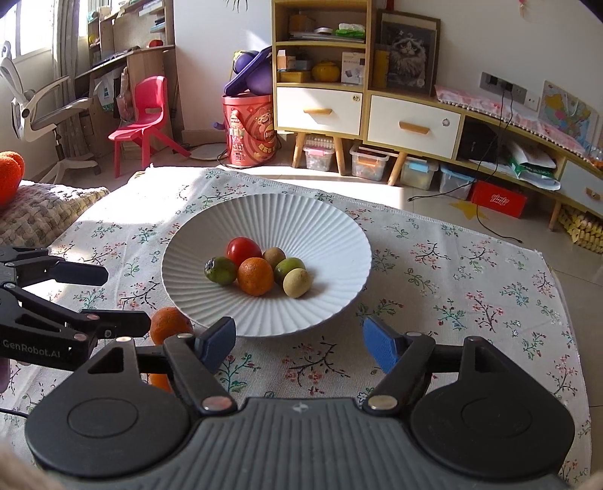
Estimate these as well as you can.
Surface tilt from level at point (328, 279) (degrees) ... 30
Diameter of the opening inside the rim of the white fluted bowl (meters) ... 0.196
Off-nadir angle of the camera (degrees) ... 50
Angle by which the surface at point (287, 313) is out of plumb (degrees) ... 62
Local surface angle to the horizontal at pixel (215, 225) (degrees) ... 28
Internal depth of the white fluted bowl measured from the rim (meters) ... 0.033
